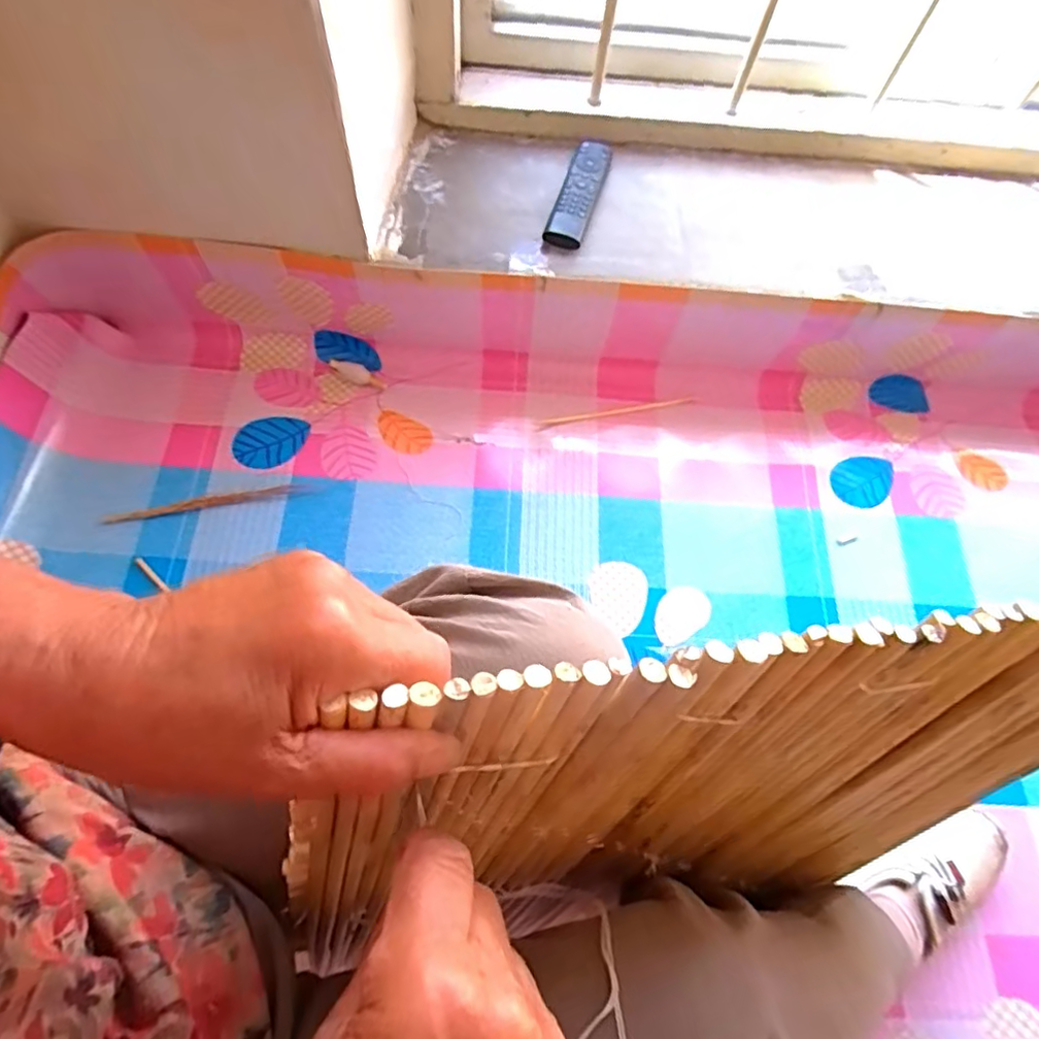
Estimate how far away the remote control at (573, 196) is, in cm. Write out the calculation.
Edges: (599, 142), (559, 248)
Actual size across the line of sight: about 13.4 cm
Size in pixels = sqrt((599 - 559)^2 + (248 - 142)^2) = 113 px
Focal length: about 620 px
Distance from the camera = focal length * actual size / size in pixels = 620 * 13.4 / 113 = 73.5 cm
